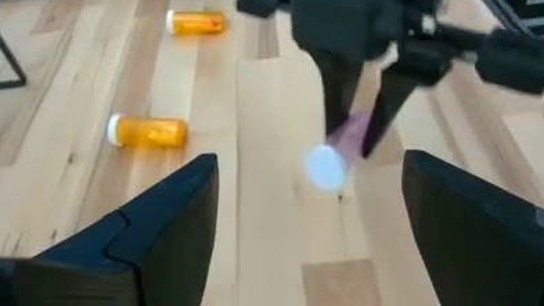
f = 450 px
Which horizontal side of the robot's hand does the white cap at (324, 161) occupy in the photo? Right.
I need the white cap at (324, 161) at the small orange bottle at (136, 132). Do I move it left or right in the picture? Left.
Would moving the gripper ahead by 10 centimetres carry its fingertips past the small orange bottle? Yes or no? No.
